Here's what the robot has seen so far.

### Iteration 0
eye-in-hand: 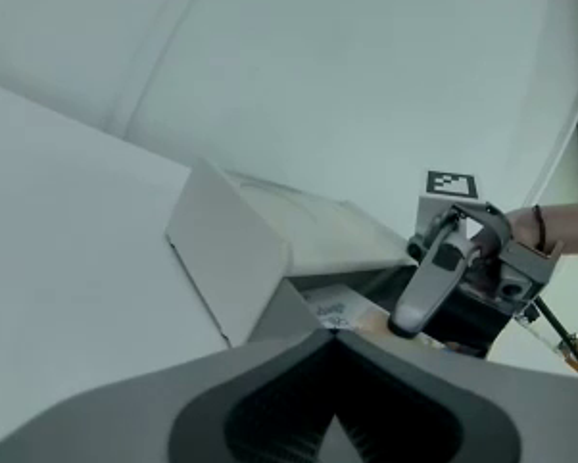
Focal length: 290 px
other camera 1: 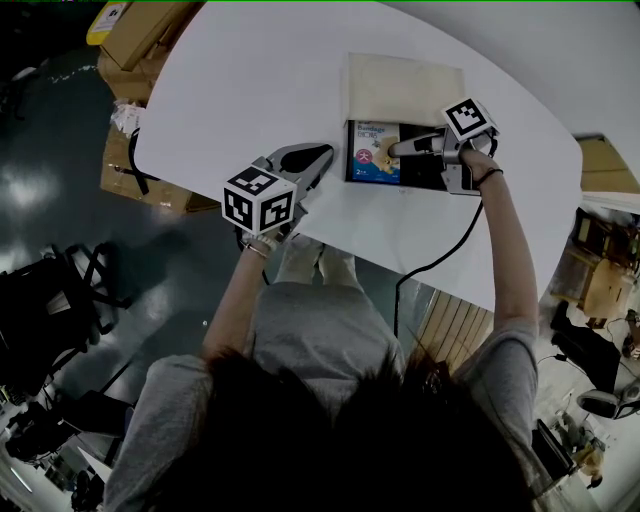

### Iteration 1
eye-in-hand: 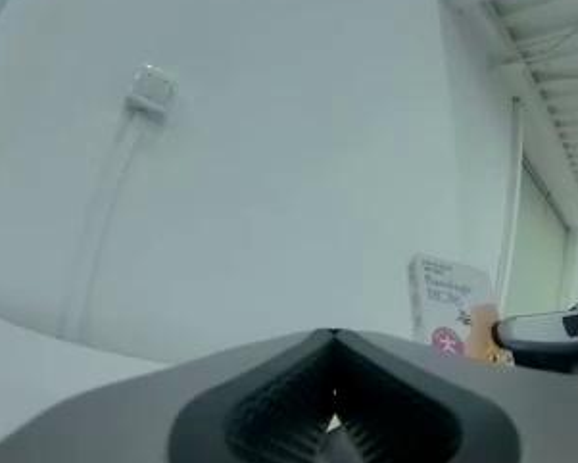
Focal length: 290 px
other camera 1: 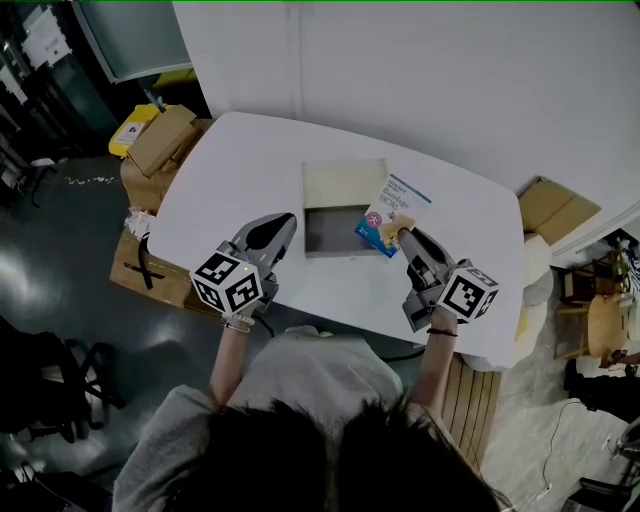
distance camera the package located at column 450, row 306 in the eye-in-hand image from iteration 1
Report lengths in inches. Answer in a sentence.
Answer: The depth of the package located at column 450, row 306 in the eye-in-hand image from iteration 1 is 7.8 inches.
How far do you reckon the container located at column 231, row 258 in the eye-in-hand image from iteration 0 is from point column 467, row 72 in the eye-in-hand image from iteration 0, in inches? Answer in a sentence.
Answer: The actual distance between the container located at column 231, row 258 in the eye-in-hand image from iteration 0 and point column 467, row 72 in the eye-in-hand image from iteration 0 is close to 36.7 inches.
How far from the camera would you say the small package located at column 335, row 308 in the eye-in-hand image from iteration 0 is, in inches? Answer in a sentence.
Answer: The camera depth at the small package located at column 335, row 308 in the eye-in-hand image from iteration 0 is 8.2 inches.
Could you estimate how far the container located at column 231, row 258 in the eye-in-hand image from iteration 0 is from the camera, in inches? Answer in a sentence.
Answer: Along the camera's viewing axis, the container located at column 231, row 258 in the eye-in-hand image from iteration 0 is 7.6 inches out.
